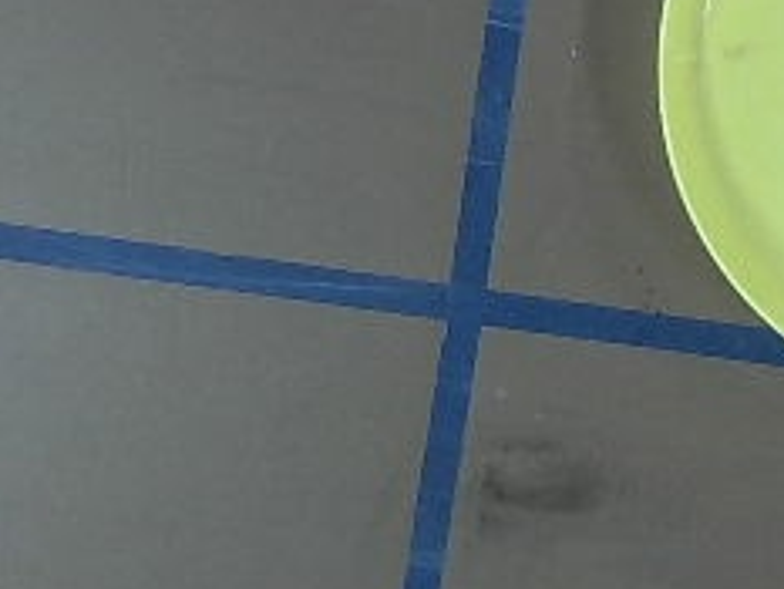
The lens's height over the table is 413 millimeters.
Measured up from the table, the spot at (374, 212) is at 0 millimeters.
